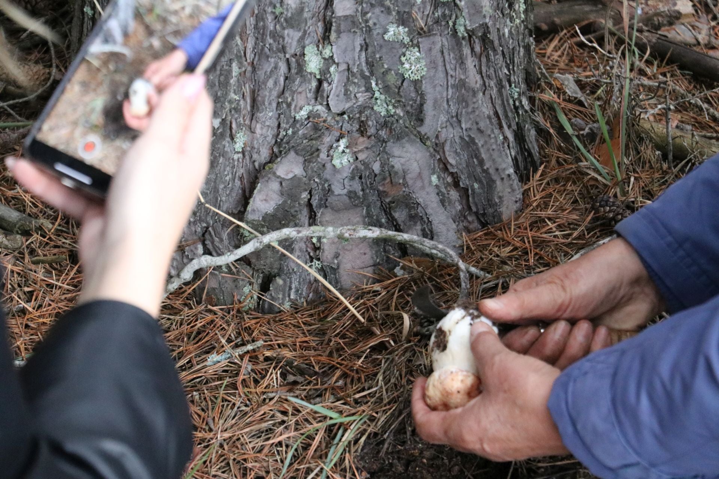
Would a 20 mm slot accommodate the white mushroom at (453, 361) widthwise?
=> No
Teleop here, how wide is the green grass blade at (609, 146) so I can set the jaws? In millimeters, please. Reply in plain English.
=> 5 mm wide.
How long would the white mushroom at (453, 361) be if I held it up to a ruler? In millimeters, please. Reply in plain English.
=> Roughly 95 mm at its longest.
The white mushroom at (453, 361) to the green grass blade at (609, 146), how far? In millimeters, please. Reply in plain English.
=> The distance is about 372 mm.
Let me know the depth of the thin dry stick at (325, 233). In millimeters, please. Reply in plain English.
=> Depth: 830 mm.
Say the depth of the green grass blade at (609, 146). In millimeters, please. Reply in plain English.
=> Close to 902 mm.
